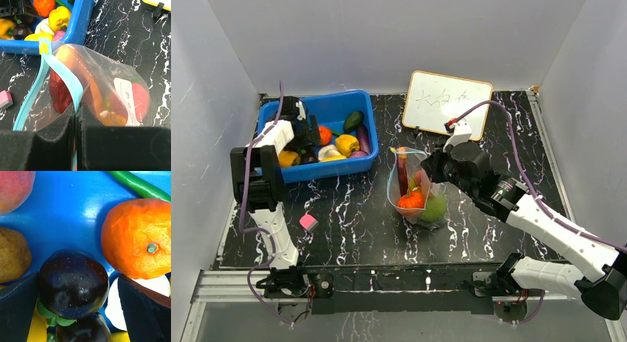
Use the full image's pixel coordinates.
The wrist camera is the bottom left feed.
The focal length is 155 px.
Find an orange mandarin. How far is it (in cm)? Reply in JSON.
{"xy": [144, 238], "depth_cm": 11.0}
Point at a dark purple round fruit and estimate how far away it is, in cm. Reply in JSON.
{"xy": [73, 283], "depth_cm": 11.4}
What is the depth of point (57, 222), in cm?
15.5
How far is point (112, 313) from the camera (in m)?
0.17
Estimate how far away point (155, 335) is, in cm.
7.2
